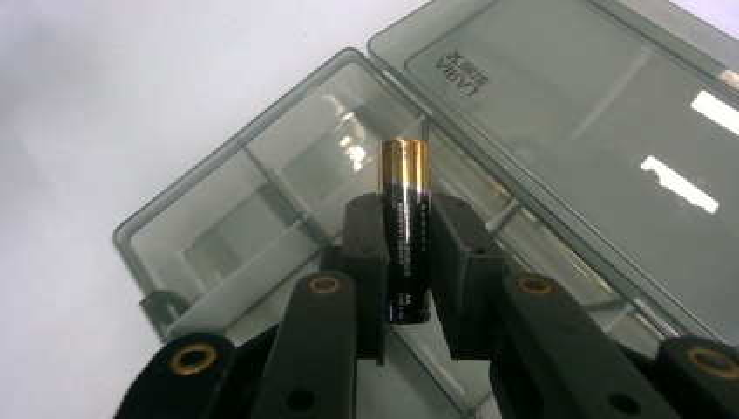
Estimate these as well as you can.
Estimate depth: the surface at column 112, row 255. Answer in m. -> Its depth is about 0.196 m.
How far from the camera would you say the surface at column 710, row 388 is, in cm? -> It's about 5.1 cm away.
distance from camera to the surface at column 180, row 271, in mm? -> I'd say 187 mm.
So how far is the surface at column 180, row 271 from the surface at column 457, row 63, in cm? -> Around 17.8 cm, point to point.
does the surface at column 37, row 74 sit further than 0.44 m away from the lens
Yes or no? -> no
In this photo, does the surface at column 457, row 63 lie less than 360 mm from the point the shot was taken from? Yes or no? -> yes
